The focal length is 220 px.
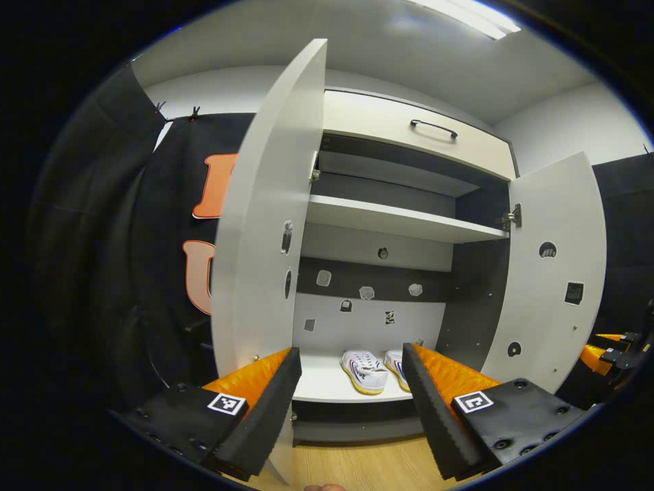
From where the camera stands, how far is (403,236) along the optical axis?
2.150 ft

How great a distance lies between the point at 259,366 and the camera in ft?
0.354

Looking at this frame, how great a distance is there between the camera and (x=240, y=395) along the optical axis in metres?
0.075

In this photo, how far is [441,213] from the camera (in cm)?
70.5

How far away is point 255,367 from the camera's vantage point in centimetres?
10.5

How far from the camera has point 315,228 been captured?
0.622m

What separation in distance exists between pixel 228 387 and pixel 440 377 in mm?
112

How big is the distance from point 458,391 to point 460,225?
46.2 centimetres

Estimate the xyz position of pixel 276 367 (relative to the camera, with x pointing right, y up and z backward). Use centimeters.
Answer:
(-3.4, -8.6, -11.4)

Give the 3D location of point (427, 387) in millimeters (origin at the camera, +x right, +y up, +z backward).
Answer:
(48, -82, -79)

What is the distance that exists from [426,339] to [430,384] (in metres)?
0.753

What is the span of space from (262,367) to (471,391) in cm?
11.6

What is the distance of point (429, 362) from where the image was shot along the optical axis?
0.105m

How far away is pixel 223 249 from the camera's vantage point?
10.5 cm

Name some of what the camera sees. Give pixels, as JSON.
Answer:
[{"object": "shoe cabinet", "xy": [392, 225]}]
